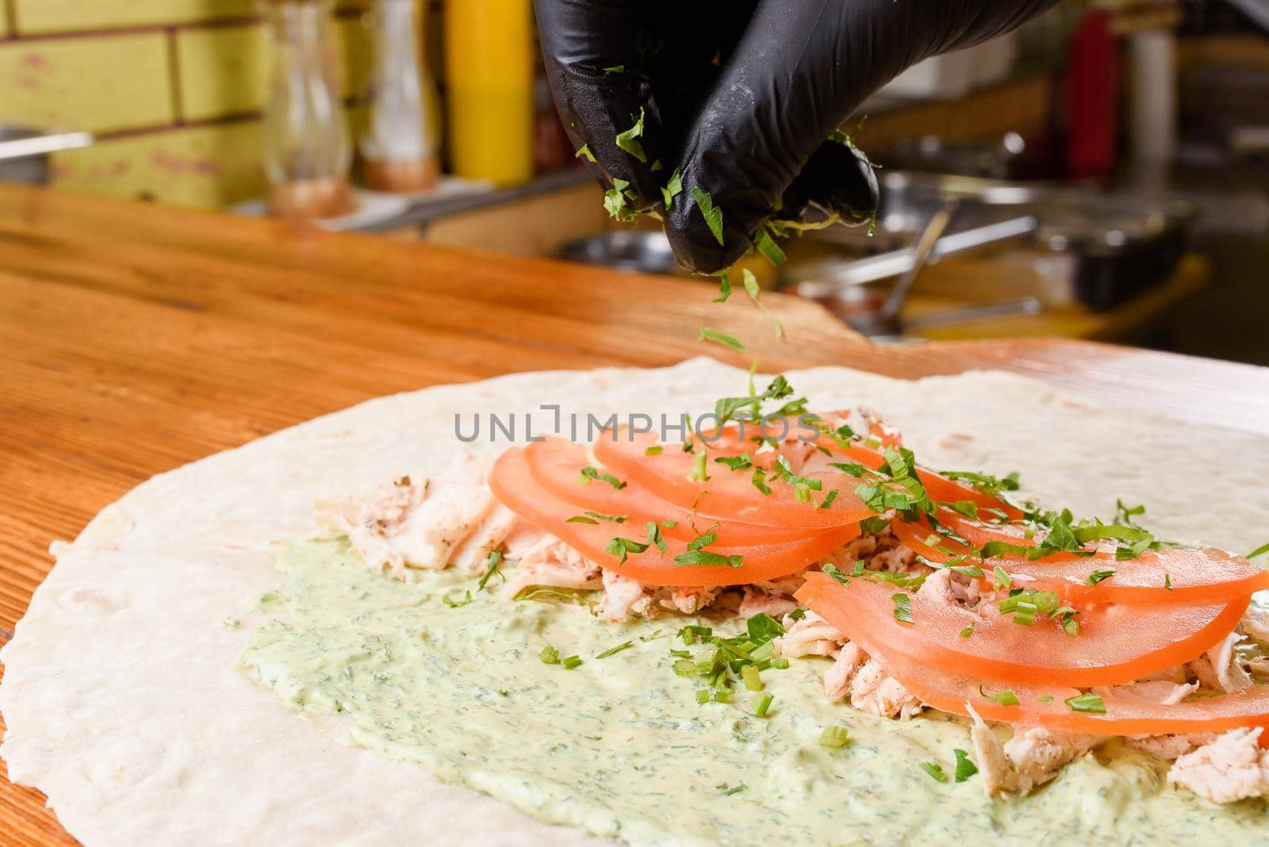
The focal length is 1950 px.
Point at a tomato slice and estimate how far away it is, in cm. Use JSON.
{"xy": [1027, 645], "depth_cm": 33.1}
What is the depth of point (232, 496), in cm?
38.2
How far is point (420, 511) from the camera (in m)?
0.367
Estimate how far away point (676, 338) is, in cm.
44.9
